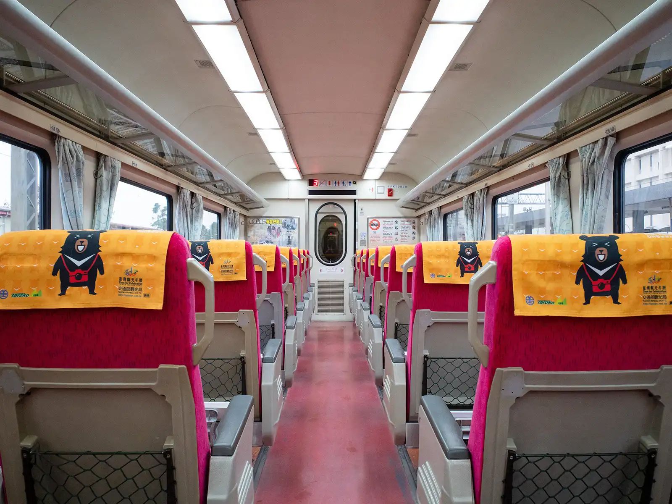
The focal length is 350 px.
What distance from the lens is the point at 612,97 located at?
9.37 feet

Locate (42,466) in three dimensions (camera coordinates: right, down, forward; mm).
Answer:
(-909, 663, 1096)

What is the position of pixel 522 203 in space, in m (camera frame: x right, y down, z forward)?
(2.64, -0.68, 5.02)

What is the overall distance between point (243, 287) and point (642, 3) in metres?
3.04

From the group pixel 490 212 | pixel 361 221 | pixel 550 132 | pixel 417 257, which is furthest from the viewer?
pixel 361 221

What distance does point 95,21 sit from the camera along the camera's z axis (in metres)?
2.69

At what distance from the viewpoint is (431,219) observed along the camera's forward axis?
25.9ft

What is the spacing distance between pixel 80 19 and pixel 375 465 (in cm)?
383

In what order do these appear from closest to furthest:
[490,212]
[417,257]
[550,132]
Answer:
[417,257] < [550,132] < [490,212]

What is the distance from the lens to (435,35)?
294cm

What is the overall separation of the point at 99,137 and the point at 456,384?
4.22 m

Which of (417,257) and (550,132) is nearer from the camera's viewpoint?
(417,257)

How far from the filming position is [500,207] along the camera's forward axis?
5.62 meters

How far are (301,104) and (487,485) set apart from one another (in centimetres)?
471

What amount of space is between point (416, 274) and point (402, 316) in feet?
3.63

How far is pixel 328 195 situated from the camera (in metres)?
8.69

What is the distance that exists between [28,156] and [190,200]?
301 cm

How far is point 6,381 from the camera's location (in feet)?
3.31

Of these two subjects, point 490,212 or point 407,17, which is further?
point 490,212

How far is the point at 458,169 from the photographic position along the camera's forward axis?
473 cm

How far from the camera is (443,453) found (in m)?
1.15

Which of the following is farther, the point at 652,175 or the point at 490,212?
the point at 490,212

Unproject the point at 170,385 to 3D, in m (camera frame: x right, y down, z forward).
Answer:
(-0.47, 0.38, 1.01)
